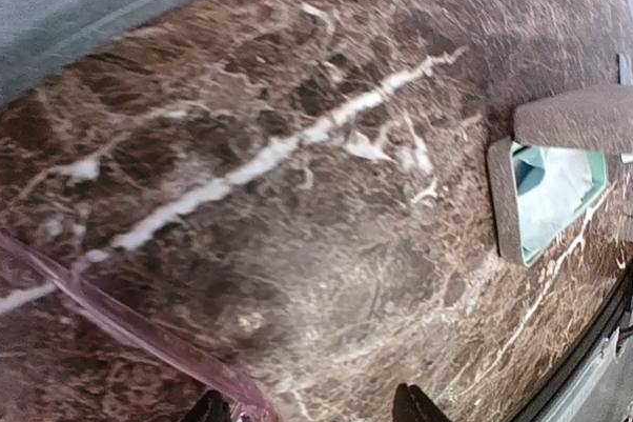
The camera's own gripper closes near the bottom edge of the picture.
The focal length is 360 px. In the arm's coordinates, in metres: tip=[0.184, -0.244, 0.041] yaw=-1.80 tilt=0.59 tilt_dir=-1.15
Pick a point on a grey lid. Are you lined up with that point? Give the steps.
Grey lid: pixel (605, 118)
Spot straight below the gripper: (271, 361)
Error right in the image: about 0.108 m
Error up in the image: about 0.087 m
Image right, in the arm's axes = (cos(yaw), sin(yaw)) = (cos(-1.80), sin(-1.80)) = (-0.227, -0.974)
Image up, in the arm's axes = (-sin(yaw), cos(yaw)) = (0.974, -0.227)
Move = error right * image right + error up * image up = 0.108 * (-0.227, -0.974) + 0.087 * (0.974, -0.227) = (0.060, -0.125) m
Target = tip + move = (0.184, -0.244) + (0.060, -0.125) = (0.244, -0.369) m
Distance to move = sqrt(0.060^2 + (-0.125)^2) = 0.139 m
Lined up (within 0.02 m)? 0.139 >= 0.02, so no
